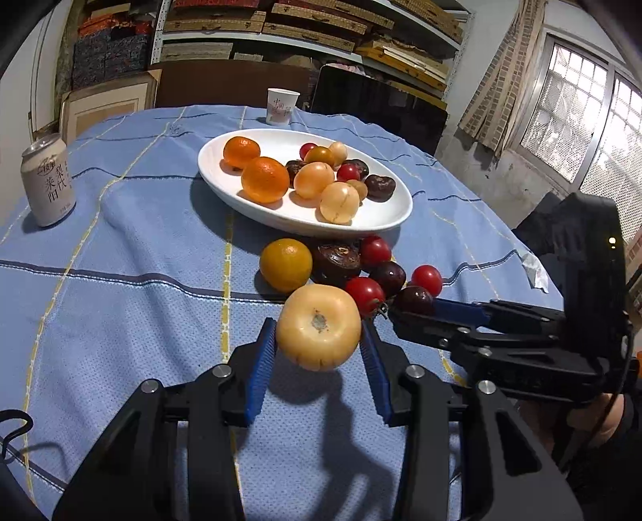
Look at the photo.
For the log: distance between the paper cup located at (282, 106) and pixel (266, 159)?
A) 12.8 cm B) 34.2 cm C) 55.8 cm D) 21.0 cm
B
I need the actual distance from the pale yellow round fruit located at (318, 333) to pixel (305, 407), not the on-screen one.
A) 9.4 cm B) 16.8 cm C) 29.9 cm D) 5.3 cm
D
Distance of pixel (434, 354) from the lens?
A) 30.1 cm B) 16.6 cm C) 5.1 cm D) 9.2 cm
B
